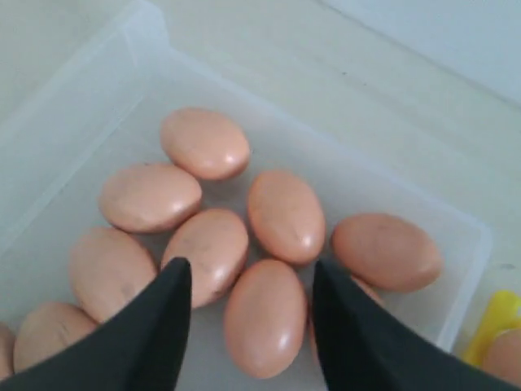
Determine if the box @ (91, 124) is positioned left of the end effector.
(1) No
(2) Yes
(2)
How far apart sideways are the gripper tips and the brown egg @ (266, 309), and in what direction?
Right 5 mm
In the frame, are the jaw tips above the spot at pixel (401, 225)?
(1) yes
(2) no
(2)
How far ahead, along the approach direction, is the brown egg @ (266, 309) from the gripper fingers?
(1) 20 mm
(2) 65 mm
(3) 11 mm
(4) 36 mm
(2)
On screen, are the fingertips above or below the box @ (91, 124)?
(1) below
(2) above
(1)
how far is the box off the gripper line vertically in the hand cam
Up 10 mm
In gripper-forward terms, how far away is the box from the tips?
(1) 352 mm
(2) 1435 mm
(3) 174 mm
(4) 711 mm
(3)
